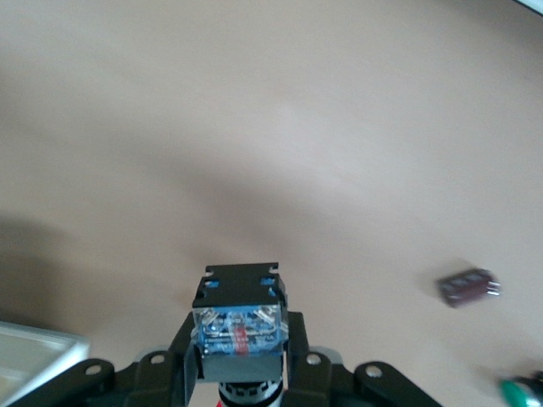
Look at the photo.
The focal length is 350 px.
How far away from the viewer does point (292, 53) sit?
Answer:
Around 37.2 cm.
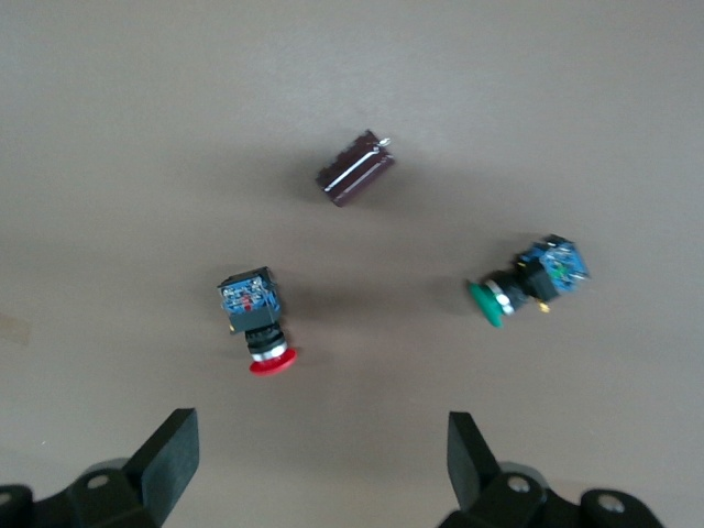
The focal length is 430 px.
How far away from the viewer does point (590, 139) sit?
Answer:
Around 30.2 cm.
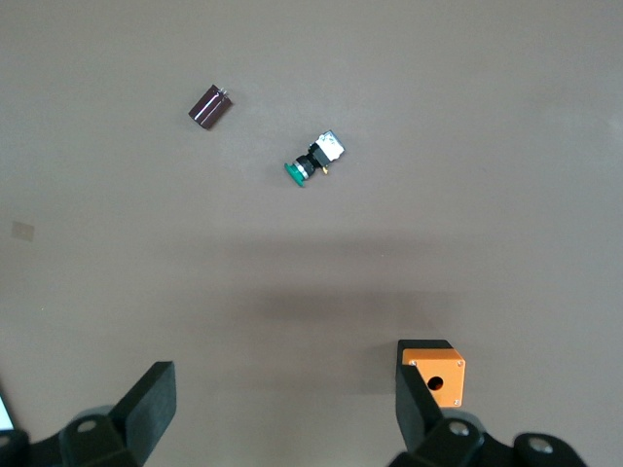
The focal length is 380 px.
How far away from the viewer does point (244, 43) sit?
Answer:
Around 49.4 cm.
